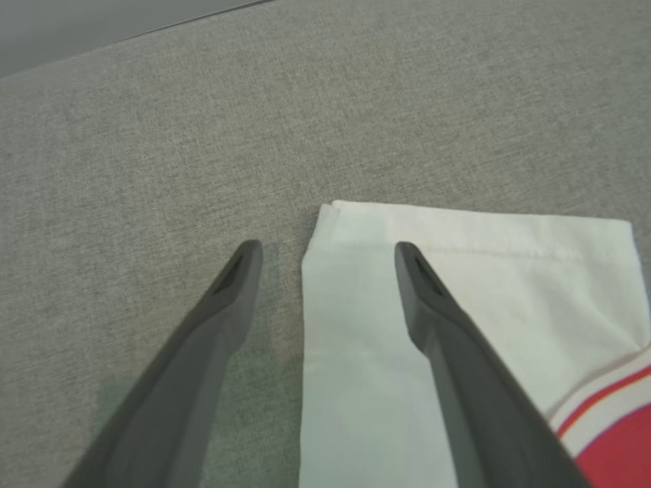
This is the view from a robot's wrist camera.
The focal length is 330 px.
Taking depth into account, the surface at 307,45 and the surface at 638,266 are 7 inches apart.
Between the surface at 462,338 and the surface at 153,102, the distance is 6 inches.
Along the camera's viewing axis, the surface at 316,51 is 6 inches out.
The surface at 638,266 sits 6 inches from the camera.
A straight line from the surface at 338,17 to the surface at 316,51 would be 1 inch long.
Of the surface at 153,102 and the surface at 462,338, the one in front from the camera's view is the surface at 462,338.
